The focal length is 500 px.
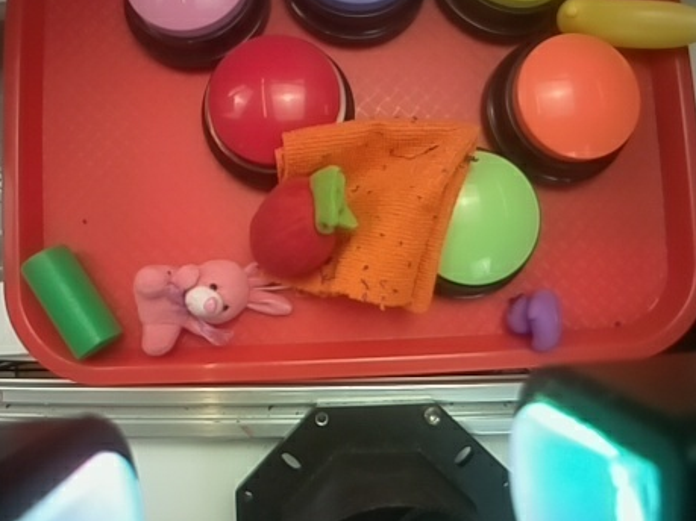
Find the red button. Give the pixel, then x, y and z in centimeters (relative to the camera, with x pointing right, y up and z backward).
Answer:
[272, 96], at (-3.7, 8.1, -24.6)

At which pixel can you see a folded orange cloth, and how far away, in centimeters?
(387, 208), 23.5 centimeters

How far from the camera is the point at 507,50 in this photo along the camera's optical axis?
29.5 centimetres

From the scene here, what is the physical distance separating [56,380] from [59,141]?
138mm

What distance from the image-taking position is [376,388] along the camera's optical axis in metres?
0.27

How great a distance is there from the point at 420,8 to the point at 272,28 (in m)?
0.09

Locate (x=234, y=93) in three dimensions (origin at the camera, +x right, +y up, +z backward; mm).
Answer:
(-57, 84, -247)

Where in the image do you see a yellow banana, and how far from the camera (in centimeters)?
(636, 20), 26.8 centimeters

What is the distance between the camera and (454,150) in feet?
0.76

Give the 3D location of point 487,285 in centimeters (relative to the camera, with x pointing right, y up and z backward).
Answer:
(7.2, -1.3, -26.0)

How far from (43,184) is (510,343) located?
0.28m

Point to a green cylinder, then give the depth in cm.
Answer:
[70, 300], 25.3 cm

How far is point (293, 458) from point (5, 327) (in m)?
0.18

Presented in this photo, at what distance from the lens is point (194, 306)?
0.25 metres

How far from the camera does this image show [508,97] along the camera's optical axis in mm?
267

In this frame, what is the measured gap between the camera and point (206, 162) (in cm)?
28.4

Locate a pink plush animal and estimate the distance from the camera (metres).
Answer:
[191, 303], 0.250 metres

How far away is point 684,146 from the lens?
0.933 feet

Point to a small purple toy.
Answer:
(536, 315)

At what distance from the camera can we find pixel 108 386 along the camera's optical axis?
10.61 inches
